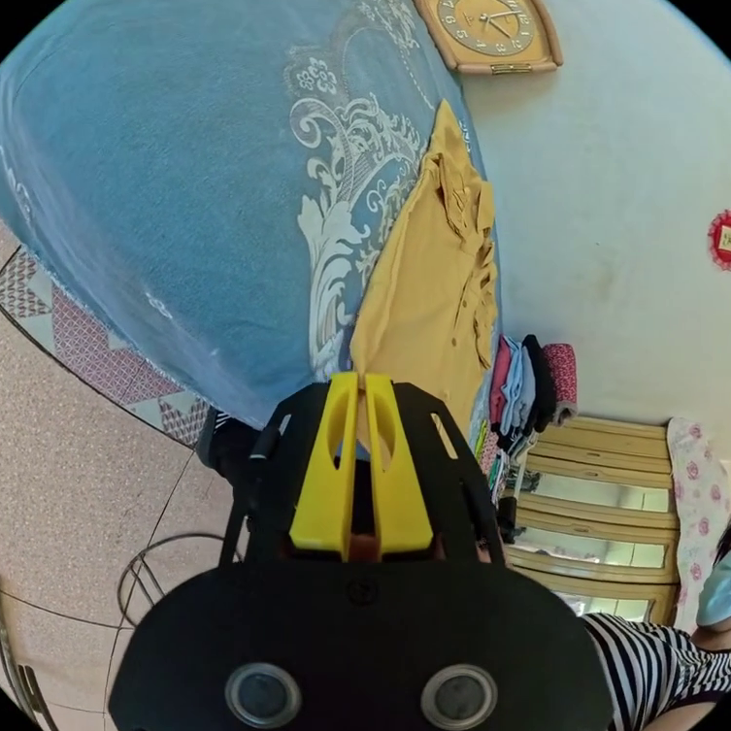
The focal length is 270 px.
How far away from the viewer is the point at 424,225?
38.2 centimetres

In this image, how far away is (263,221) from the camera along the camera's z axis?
0.156 meters

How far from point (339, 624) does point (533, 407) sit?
1.440 m

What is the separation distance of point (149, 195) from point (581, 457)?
2474 millimetres

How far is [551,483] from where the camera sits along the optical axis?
1681mm

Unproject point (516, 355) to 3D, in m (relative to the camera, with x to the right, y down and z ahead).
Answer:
(0.786, -0.061, 1.295)

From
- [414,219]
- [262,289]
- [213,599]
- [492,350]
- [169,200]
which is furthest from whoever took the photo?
[492,350]

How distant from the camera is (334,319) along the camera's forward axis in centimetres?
22.2

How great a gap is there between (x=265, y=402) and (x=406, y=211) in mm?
281

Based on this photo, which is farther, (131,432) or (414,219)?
(131,432)

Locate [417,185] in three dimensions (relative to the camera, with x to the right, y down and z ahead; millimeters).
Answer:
(74, -254, 337)

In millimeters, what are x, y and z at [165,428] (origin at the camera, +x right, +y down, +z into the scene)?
(-547, 163, 611)

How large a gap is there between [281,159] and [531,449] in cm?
232.5

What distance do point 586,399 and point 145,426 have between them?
2575 mm

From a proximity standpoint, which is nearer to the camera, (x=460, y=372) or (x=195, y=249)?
(x=195, y=249)

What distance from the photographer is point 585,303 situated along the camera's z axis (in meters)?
1.137

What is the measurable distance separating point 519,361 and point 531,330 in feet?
1.067

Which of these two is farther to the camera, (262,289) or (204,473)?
(204,473)

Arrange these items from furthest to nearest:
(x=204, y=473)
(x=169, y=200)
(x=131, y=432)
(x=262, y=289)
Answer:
1. (x=204, y=473)
2. (x=131, y=432)
3. (x=262, y=289)
4. (x=169, y=200)

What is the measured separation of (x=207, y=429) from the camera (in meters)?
0.684

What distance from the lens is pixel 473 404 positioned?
867mm

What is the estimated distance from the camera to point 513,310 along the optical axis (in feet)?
4.586

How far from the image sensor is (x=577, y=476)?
5.191 feet
